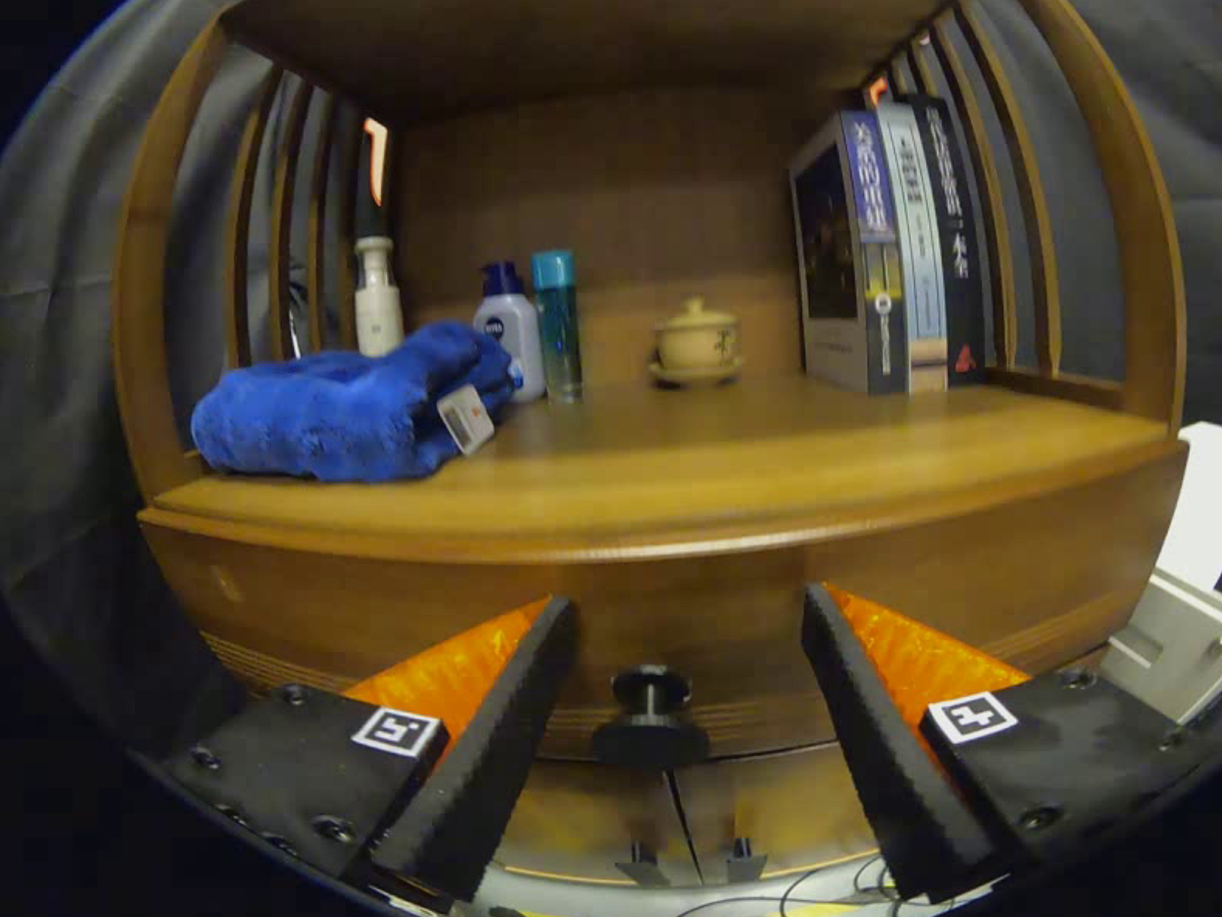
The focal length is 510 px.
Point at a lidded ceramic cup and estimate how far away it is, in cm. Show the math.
Pixel: (696, 344)
Endpoints: (654, 346), (739, 337)
Size in the image = sqrt((739 - 654)^2 + (346 - 337)^2) = 85 px
Real size: about 7.8 cm
Distance = focal length * real size / size in the image = 510 * 7.8 / 85 = 46.8 cm
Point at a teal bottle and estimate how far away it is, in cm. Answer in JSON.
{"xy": [558, 326], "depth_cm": 44.8}
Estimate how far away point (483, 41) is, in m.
0.32
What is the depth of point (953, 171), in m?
0.33
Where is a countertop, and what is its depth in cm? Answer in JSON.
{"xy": [683, 465], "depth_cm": 22.9}
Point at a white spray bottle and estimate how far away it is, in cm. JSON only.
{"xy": [377, 299], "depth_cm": 41.4}
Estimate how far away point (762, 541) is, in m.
0.15
